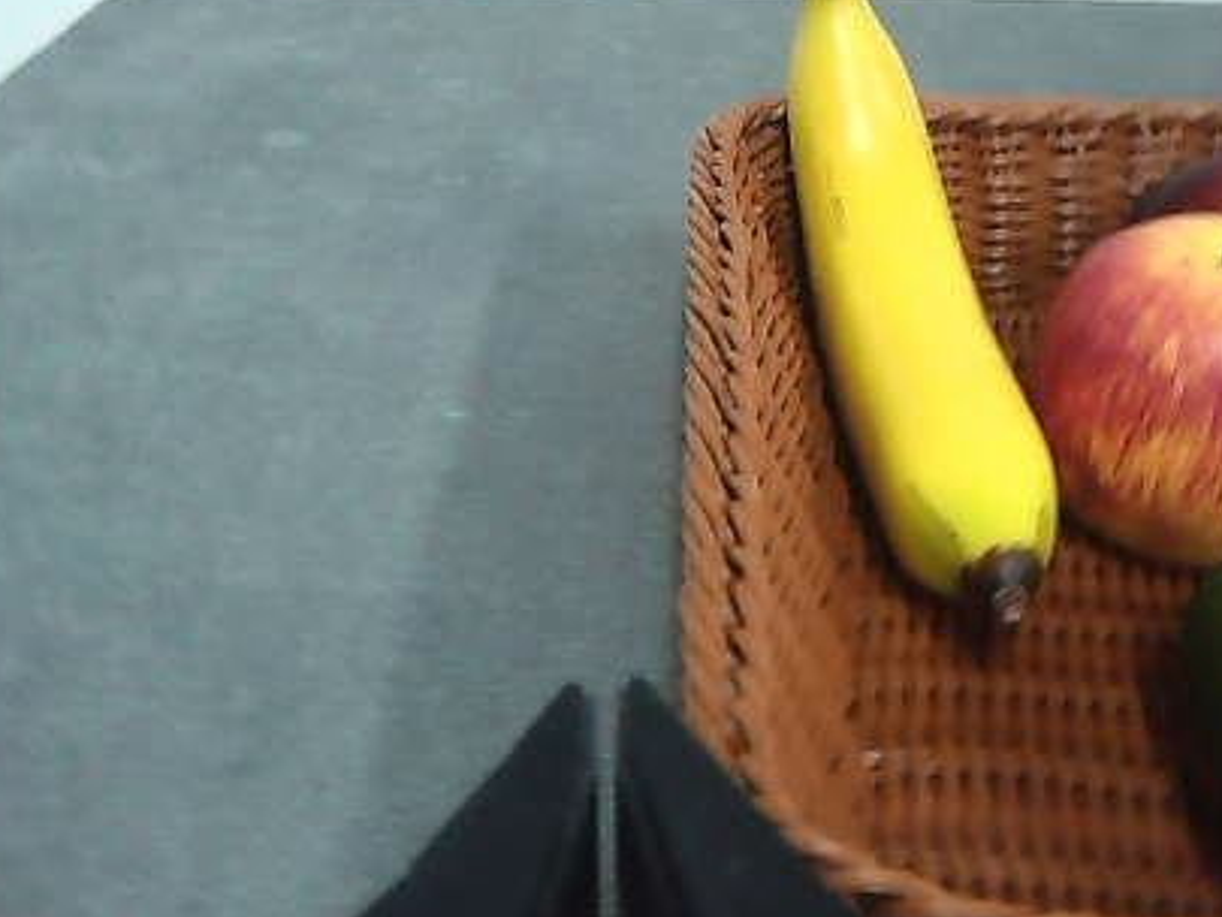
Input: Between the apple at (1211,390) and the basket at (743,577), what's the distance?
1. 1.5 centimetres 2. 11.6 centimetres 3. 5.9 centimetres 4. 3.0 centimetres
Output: 2
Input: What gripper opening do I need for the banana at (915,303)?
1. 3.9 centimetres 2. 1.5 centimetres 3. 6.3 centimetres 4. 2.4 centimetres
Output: 1
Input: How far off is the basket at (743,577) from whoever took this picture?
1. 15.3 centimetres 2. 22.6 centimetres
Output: 2
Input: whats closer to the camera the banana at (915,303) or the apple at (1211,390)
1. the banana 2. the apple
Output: 2
